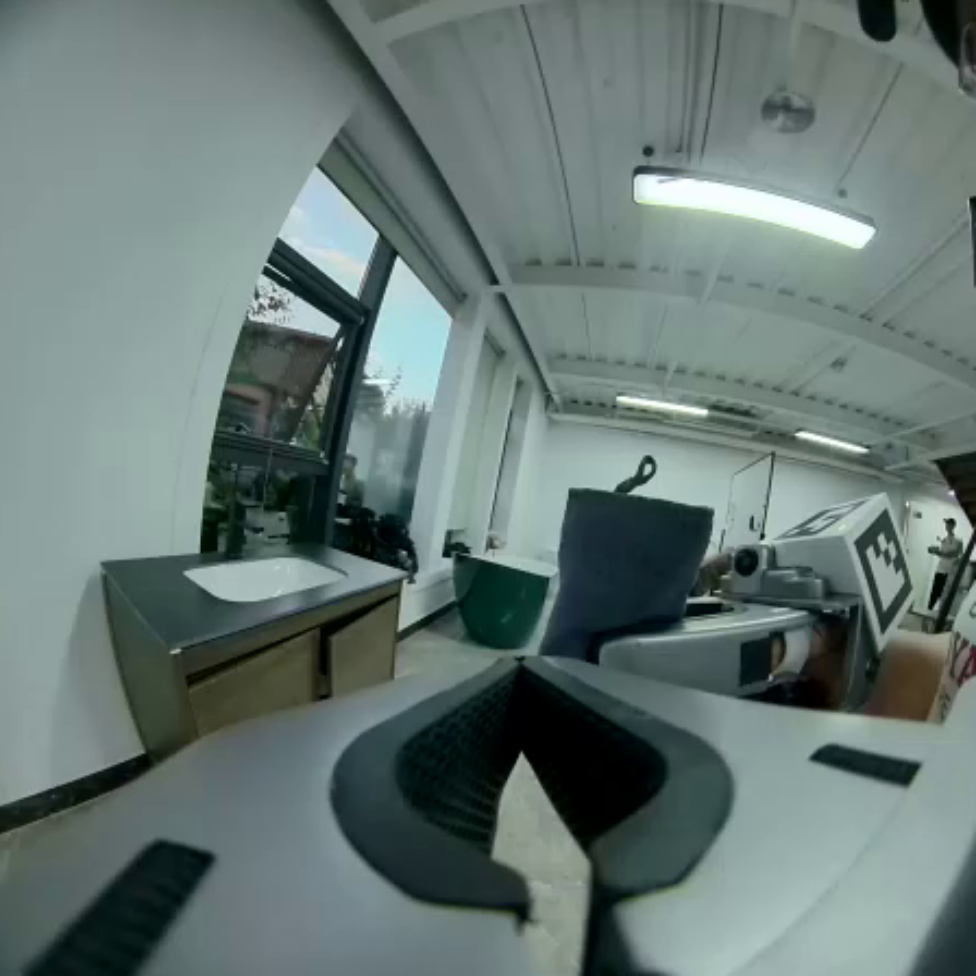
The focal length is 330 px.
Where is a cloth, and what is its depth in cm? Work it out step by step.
Position in the image: (632, 571)
Opposite edges: (616, 637), (642, 497)
Apparent size = sqrt((642 - 616)^2 + (637 - 497)^2) = 142 px
Actual size ≈ 5.9 cm
Distance from the camera = focal length * actual size / apparent size = 330 * 5.9 / 142 = 13.7 cm
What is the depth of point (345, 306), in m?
1.480
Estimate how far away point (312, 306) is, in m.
1.354
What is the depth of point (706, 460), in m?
4.145
